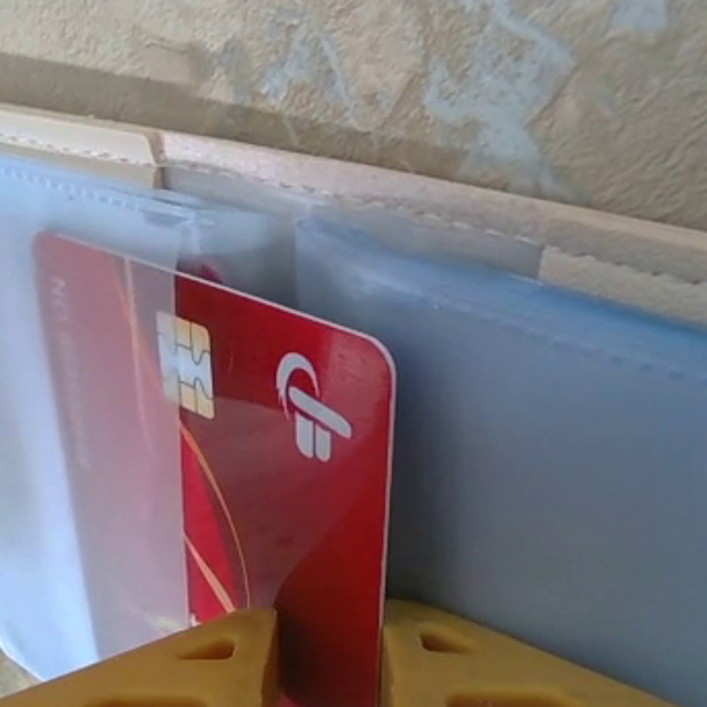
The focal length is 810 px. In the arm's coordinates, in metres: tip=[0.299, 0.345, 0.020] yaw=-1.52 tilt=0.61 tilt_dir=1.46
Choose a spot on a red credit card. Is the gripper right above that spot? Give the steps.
Red credit card: pixel (227, 417)
Spot straight below the gripper: (330, 642)
Error right in the image ~ -0.011 m
Error up in the image ~ 0.027 m
Image right, in the arm's axes = (cos(yaw), sin(yaw)) = (cos(-1.52), sin(-1.52)) = (0.051, -0.999)
Image up, in the arm's axes = (-sin(yaw), cos(yaw)) = (0.999, 0.051)
Move = error right * image right + error up * image up = -0.011 * (0.051, -0.999) + 0.027 * (0.999, 0.051) = (0.026, 0.012) m
Goal = tip + move = (0.299, 0.345) + (0.026, 0.012) = (0.325, 0.357) m
Distance to move = sqrt(0.026**2 + 0.012**2) = 0.029 m
Lined up (within 0.02 m)? 0.029 >= 0.02, so no
